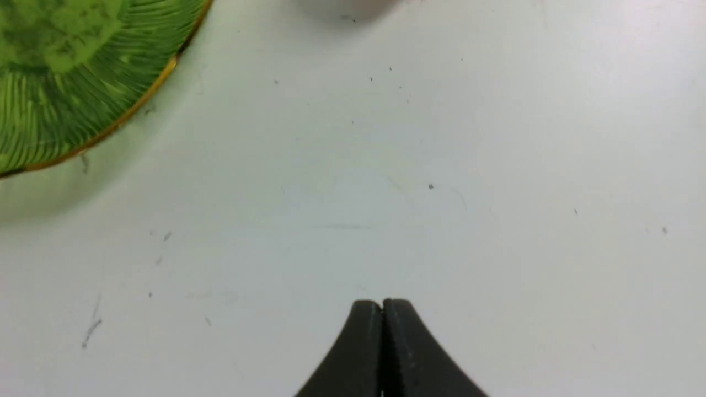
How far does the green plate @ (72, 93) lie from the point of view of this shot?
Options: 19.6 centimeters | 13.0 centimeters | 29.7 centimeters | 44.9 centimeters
29.7 centimeters

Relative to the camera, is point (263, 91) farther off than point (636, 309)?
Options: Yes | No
Yes

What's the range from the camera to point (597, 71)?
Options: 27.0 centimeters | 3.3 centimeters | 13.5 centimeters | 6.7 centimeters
27.0 centimeters

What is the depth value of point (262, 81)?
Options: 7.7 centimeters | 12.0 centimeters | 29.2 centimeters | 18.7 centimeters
29.2 centimeters

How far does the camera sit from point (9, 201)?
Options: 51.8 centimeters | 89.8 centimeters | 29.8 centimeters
29.8 centimeters

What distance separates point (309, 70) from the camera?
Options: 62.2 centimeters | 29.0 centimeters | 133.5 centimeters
29.0 centimeters

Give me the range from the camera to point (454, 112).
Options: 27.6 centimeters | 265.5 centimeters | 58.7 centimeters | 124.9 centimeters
27.6 centimeters

